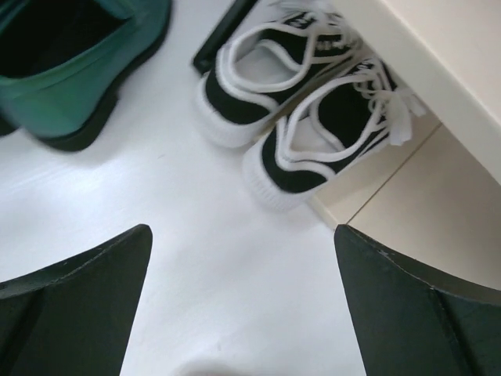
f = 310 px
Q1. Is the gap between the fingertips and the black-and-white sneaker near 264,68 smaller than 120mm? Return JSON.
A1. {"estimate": false}

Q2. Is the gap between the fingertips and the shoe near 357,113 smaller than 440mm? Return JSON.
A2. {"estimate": true}

